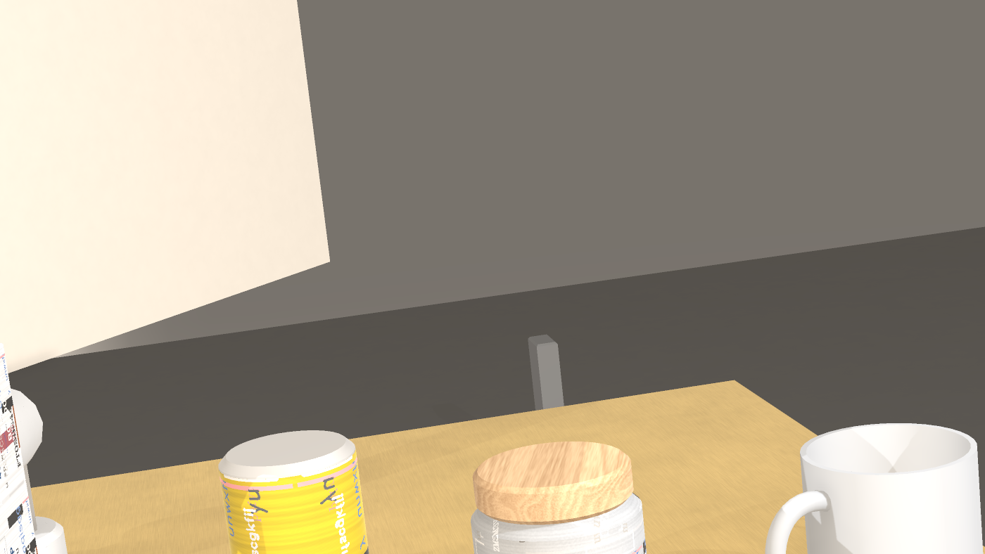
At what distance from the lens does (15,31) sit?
15.909ft

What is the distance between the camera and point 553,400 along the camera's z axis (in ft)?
10.358

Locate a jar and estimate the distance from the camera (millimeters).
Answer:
[557,501], 616 millimeters

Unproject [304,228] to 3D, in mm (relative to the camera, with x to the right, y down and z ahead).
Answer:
(-708, -182, 6102)

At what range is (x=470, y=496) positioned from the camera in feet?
3.500

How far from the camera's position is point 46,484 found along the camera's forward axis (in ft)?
11.791

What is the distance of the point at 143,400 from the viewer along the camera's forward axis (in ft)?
14.069

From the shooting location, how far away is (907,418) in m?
3.380

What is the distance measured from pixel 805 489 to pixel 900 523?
0.054 metres

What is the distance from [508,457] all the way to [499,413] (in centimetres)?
311.7

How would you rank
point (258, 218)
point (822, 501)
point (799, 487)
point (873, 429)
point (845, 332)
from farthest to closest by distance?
1. point (258, 218)
2. point (845, 332)
3. point (799, 487)
4. point (873, 429)
5. point (822, 501)

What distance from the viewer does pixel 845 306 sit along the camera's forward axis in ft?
14.731

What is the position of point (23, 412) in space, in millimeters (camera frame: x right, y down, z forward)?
(-282, 82, 973)

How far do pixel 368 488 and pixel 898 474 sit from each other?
45.3 centimetres

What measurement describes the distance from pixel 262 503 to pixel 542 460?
0.536ft

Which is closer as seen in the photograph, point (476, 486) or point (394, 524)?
point (476, 486)

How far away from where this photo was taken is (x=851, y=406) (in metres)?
3.518
